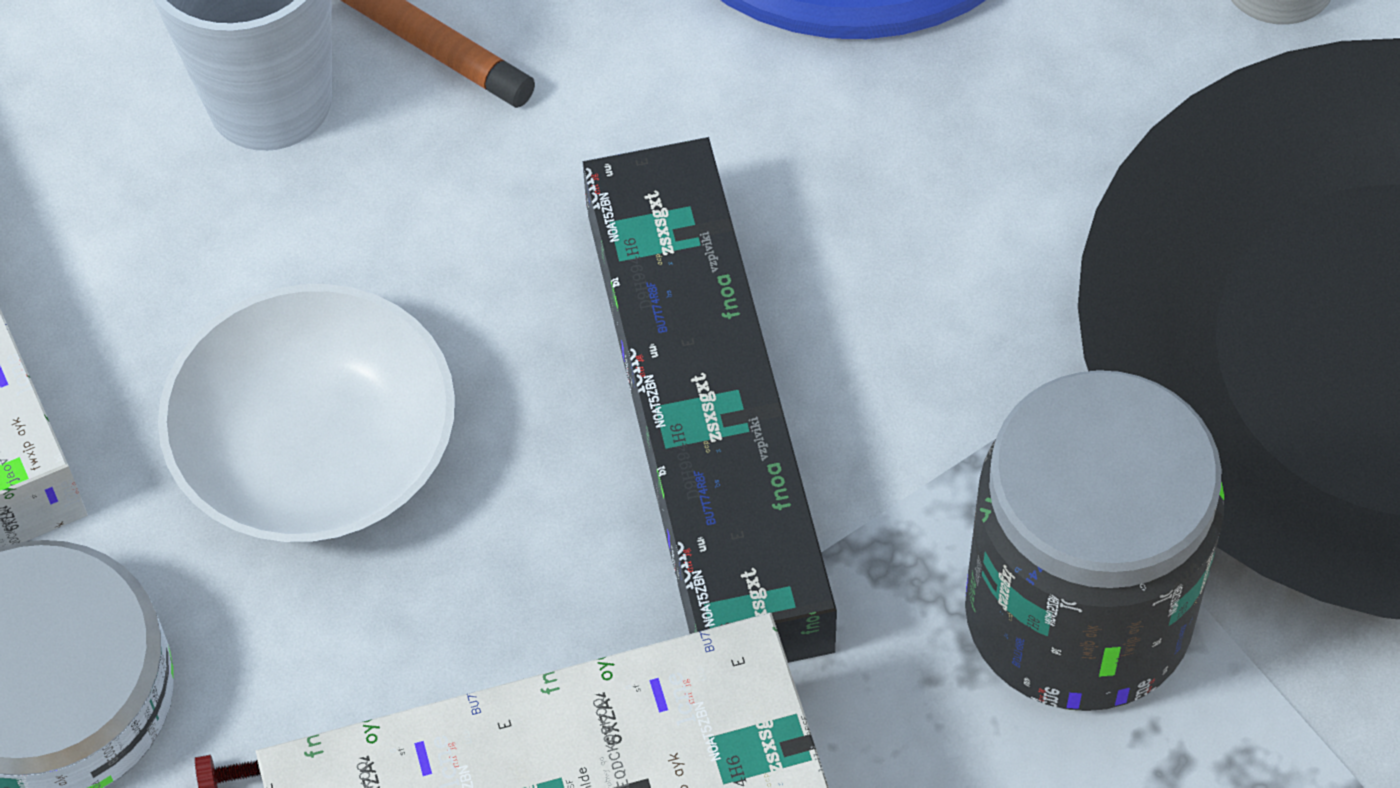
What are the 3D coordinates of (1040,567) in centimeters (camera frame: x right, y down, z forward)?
(10.6, 5.4, 98.7)

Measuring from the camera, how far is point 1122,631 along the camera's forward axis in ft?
3.29

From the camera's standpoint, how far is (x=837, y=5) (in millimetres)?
1188

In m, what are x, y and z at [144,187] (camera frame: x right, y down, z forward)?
(-0.205, -0.076, 1.175)

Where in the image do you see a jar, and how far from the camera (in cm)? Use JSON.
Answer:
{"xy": [1093, 540], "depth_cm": 97.7}

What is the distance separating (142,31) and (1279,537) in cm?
46.9

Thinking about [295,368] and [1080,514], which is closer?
[1080,514]

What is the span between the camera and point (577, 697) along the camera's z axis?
1.00 metres

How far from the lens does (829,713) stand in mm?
1064

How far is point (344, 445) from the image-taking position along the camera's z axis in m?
1.11

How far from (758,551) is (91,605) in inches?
8.71

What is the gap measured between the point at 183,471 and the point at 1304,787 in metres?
0.39

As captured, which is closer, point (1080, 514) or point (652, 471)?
point (1080, 514)

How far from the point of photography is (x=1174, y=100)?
1.19 metres

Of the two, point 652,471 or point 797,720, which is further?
point 652,471

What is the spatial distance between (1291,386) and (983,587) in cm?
16.0

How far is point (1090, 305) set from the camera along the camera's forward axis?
3.656ft

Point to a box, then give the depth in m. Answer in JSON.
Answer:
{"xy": [707, 397], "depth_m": 1.086}

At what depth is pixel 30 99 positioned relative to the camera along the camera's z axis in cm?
119.6
